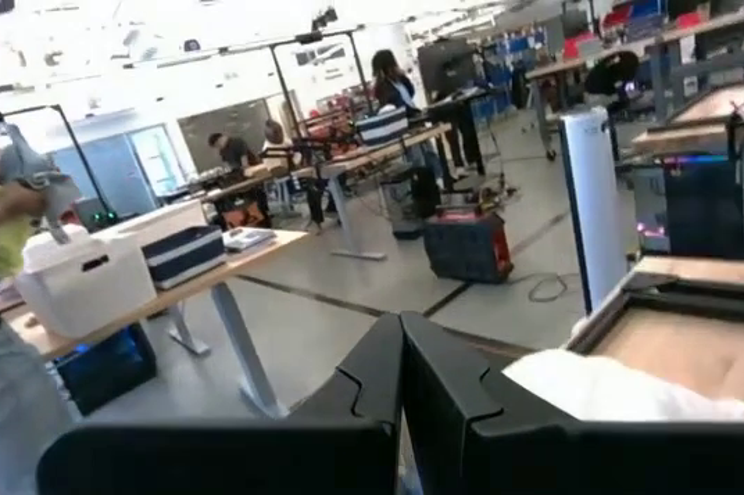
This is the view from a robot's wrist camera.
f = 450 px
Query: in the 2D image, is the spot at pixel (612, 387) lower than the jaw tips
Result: yes
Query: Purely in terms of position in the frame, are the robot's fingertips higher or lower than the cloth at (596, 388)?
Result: higher
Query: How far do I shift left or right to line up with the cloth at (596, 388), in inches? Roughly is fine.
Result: 8in to the right
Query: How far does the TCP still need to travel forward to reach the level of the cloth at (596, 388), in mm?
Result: 254mm
